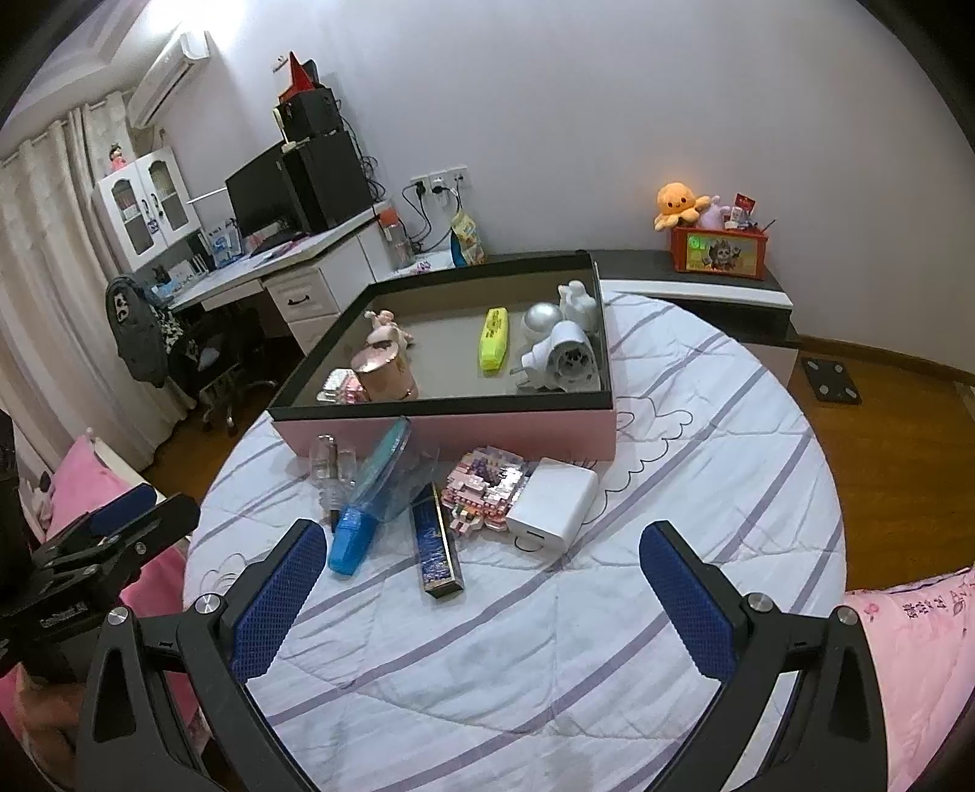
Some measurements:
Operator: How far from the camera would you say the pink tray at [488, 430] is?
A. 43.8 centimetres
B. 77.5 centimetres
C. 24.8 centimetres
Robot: C
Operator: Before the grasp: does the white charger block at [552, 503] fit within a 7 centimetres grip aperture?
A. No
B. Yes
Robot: B
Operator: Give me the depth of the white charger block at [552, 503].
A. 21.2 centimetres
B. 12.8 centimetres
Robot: A
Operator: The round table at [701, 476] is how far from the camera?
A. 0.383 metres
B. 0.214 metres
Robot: B
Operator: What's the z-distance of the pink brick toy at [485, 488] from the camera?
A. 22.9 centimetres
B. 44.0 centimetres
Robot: A
